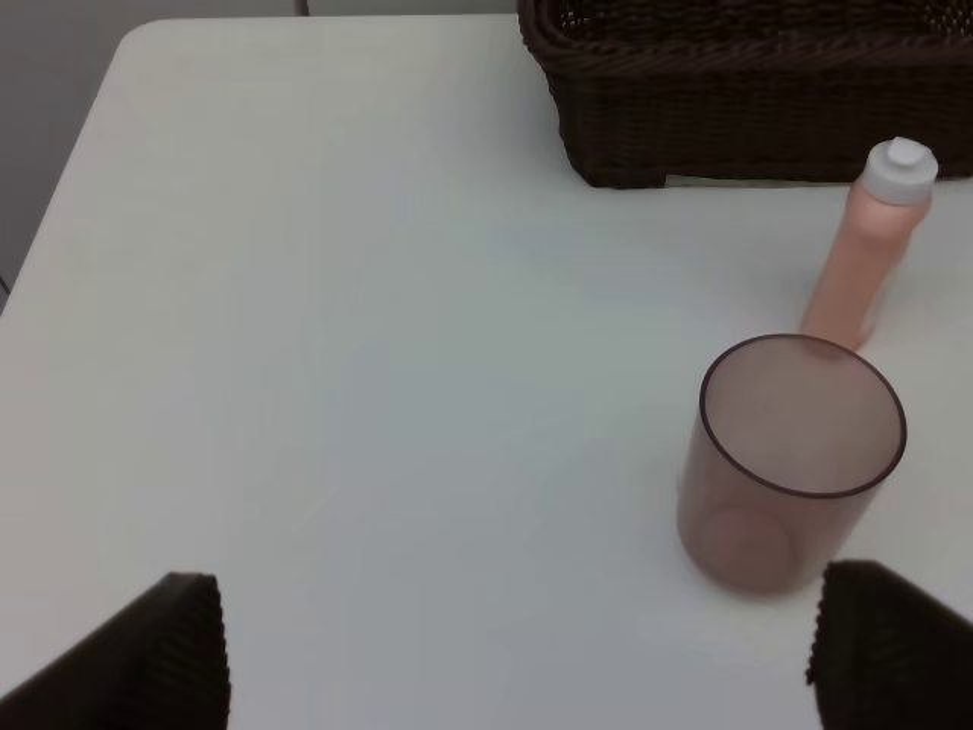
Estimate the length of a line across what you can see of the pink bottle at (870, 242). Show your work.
True size ~ 3.1 cm
Edges: (839, 228), (902, 258)
Size in pixels = sqrt((902 - 839)**2 + (258 - 228)**2) = 70 px
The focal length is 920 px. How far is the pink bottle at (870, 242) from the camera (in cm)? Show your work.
Distance from the camera = focal length * true size / size in pixels = 920 * 3.1 / 70 = 40.7 cm
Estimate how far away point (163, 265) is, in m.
0.521
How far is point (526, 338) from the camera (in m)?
0.477
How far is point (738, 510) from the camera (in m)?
0.335
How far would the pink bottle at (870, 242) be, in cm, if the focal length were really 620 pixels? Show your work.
Distance from the camera = focal length * true size / size in pixels = 620 * 3.1 / 70 = 27.5 cm
